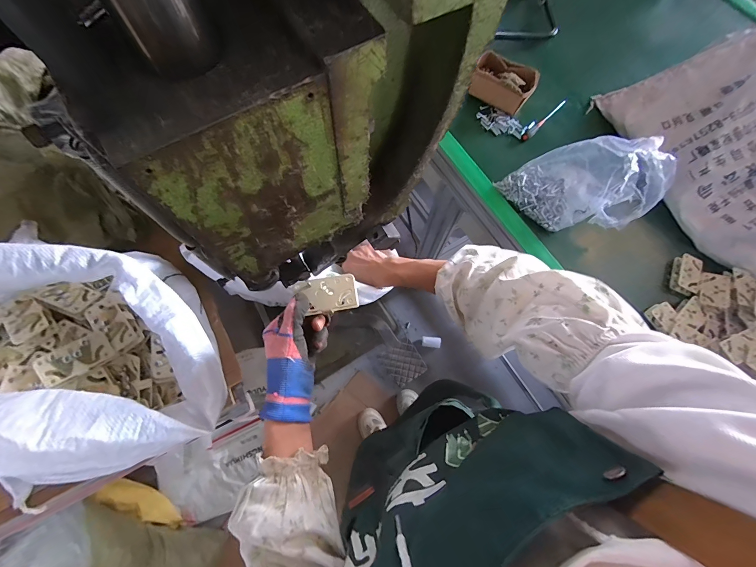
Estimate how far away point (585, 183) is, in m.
0.547
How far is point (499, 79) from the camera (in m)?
0.747
